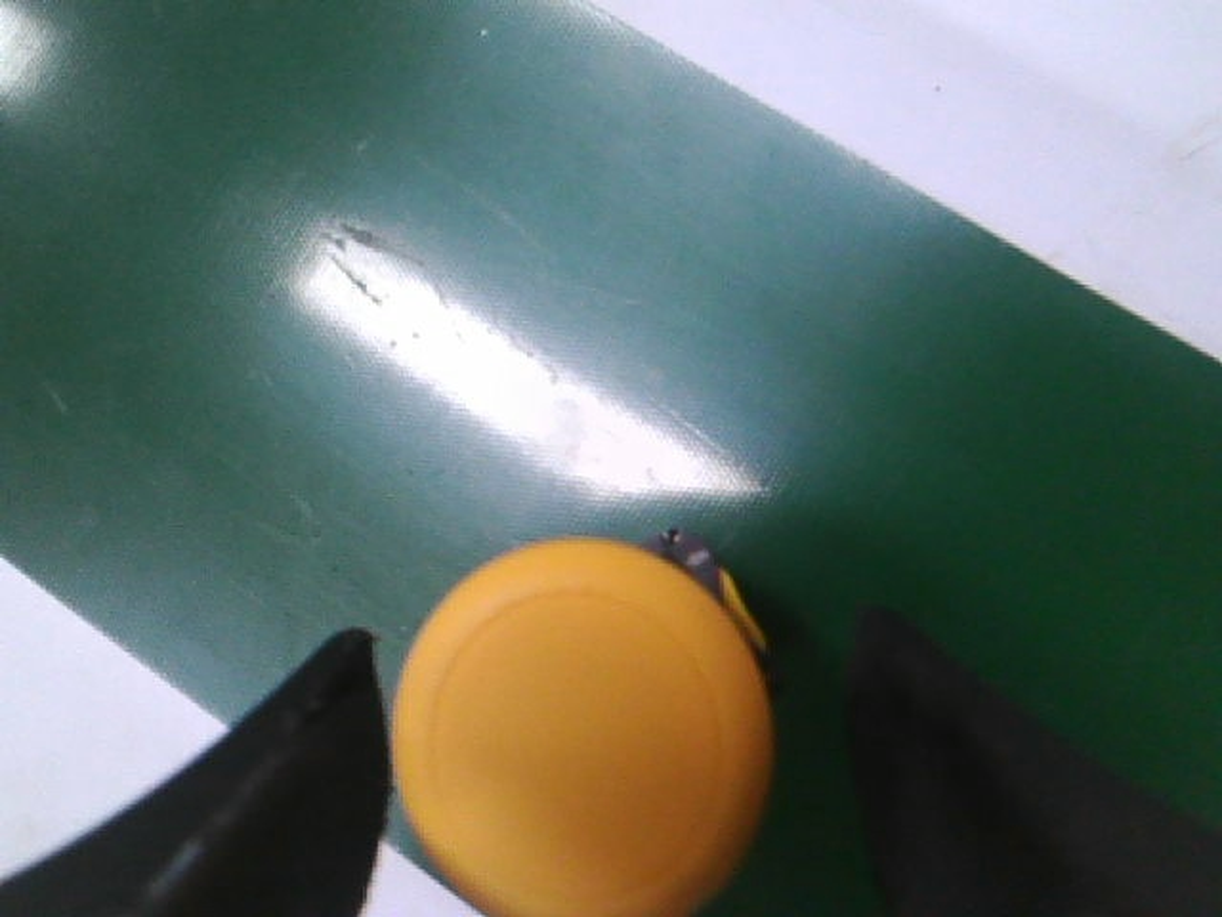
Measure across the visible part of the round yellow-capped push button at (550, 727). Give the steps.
Physical size ~ 4.0 cm
Edge pixels: (394, 727), (770, 727)
Size in pixels = 770 - 394 = 376 px
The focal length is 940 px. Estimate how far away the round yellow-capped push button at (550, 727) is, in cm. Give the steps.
Depth = focal length * physical size / size in pixels = 940 * 4.0 / 376 = 10.0 cm
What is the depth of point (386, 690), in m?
0.172
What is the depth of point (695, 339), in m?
0.174
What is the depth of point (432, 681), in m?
0.099
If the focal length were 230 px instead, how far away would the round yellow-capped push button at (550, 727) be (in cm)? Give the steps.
Depth = focal length * physical size / size in pixels = 230 * 4.0 / 376 = 2.4 cm
